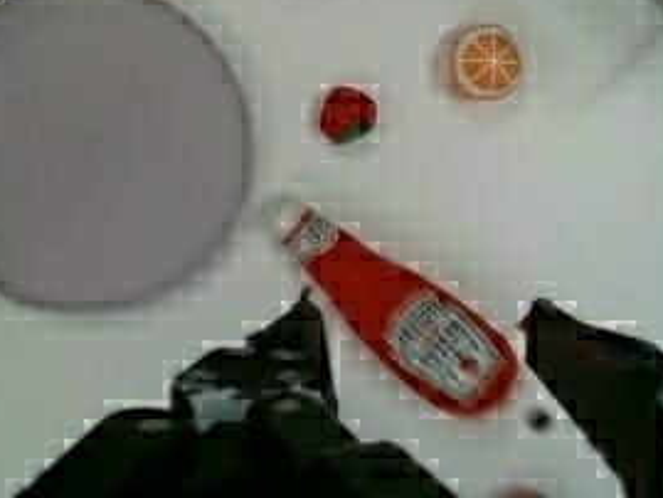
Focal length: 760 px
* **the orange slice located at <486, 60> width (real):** 2.0 inches
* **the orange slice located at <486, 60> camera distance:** 22.9 inches
